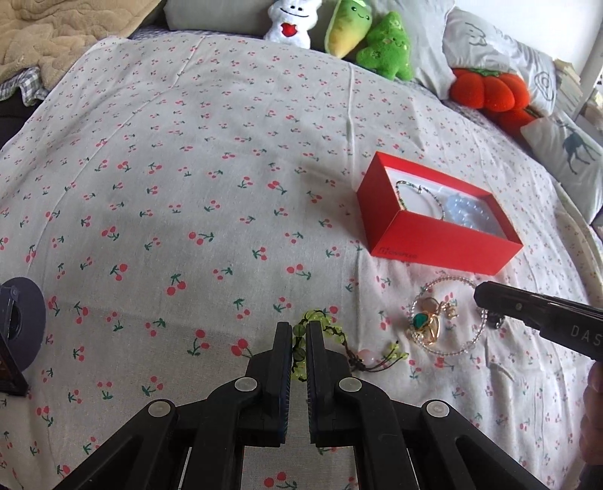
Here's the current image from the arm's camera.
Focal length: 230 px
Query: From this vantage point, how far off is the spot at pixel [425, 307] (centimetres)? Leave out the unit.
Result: 22.7
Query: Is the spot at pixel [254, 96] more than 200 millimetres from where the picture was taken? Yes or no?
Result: Yes.
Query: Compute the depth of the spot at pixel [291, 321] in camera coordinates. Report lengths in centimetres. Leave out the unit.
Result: 18.6
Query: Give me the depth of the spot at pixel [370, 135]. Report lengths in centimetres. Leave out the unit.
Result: 36.8
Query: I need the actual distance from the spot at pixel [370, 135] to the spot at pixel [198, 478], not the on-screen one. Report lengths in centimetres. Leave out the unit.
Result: 41.2
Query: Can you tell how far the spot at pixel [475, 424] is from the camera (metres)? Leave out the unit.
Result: 0.153
